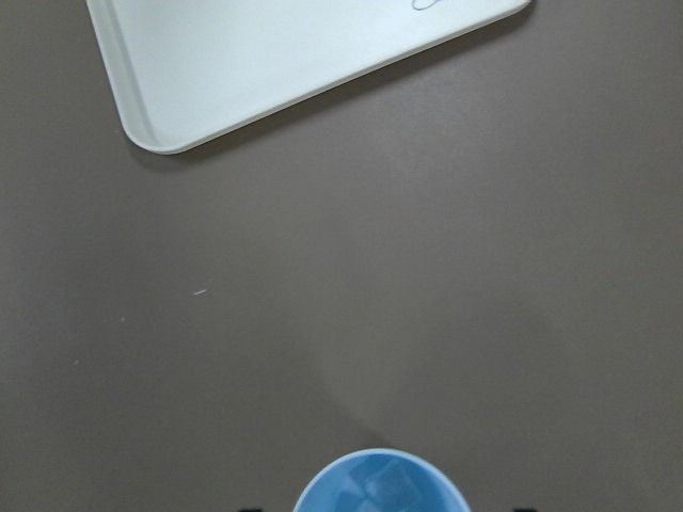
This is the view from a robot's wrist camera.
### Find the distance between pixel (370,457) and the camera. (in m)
0.212

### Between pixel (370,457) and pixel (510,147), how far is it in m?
0.211

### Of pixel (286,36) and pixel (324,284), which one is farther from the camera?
pixel (286,36)

